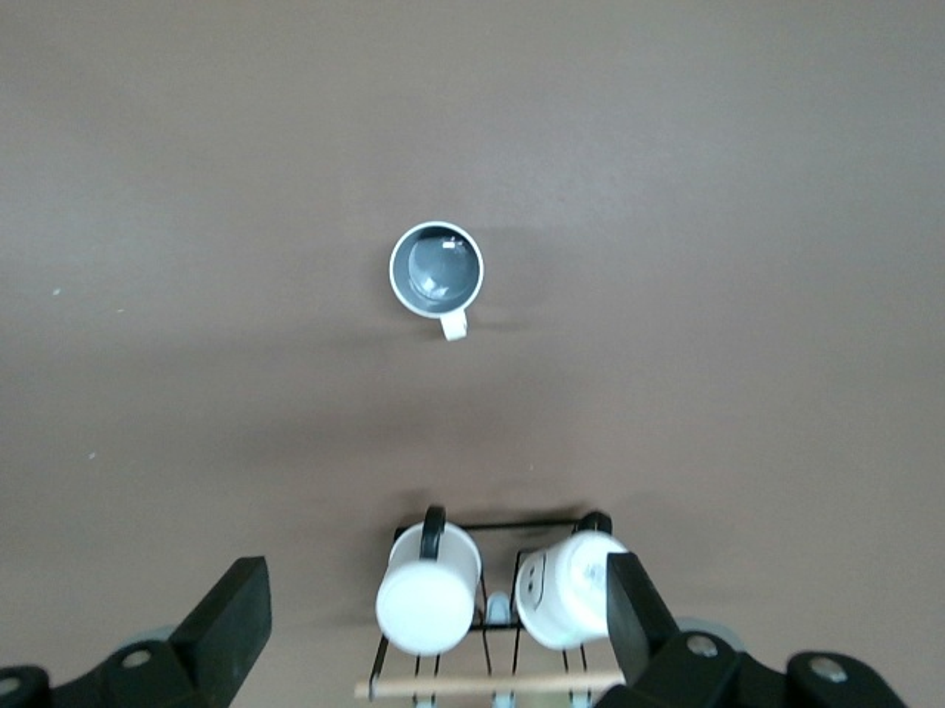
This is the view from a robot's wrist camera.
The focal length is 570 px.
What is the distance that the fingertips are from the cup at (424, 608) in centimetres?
37.3 cm

